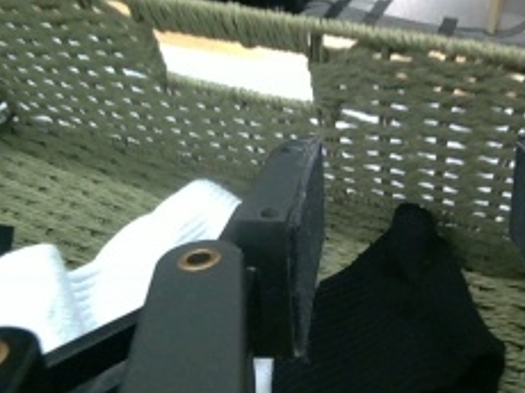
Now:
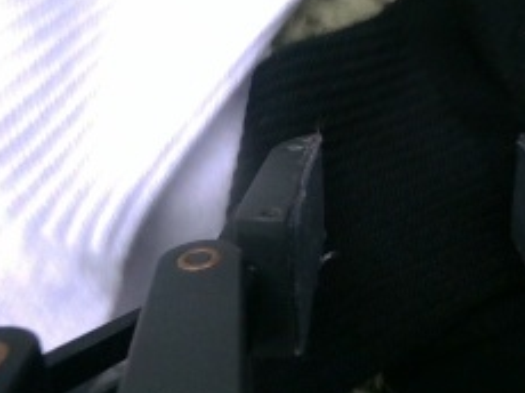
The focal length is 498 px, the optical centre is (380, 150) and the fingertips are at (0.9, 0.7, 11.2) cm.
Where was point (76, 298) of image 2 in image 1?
out of view
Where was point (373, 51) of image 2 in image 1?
[341, 285]
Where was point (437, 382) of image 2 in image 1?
out of view
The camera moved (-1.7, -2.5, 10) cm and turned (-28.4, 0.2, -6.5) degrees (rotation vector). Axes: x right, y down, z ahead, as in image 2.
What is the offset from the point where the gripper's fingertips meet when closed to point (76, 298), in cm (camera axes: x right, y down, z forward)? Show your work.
Same point in image 1: out of view, so can't triangulate
Depth ≈ 12.7 cm
Right of the camera = (x - centre x) · depth / focal length = (76 - 380) · 12.7 / 498 = -7.8 cm
Down from the camera = (y - centre y) · depth / focal length = (298 - 150) · 12.7 / 498 = 3.8 cm
Offset = (right, down, depth) - fingertips = (-7.8, 3.8, 12.7) - (0.9, 0.7, 11.2) = (-8.7, 3.1, 1.5) cm
Would closing now pinch that exact spot? no
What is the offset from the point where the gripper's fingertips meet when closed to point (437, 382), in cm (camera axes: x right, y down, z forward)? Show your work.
Same point in image 1: out of view, so can't triangulate
Depth ≈ 9.6 cm
Right of the camera = (x - centre x) · depth / focal length = (437 - 380) · 9.6 / 498 = 1.1 cm
Down from the camera = (y - centre y) · depth / focal length = (382 - 150) · 9.6 / 498 = 4.5 cm
Offset = (right, down, depth) - fingertips = (1.1, 4.5, 9.6) - (0.9, 0.7, 11.2) = (0.2, 3.8, -1.6) cm
Would closing now pinch that exact spot? no
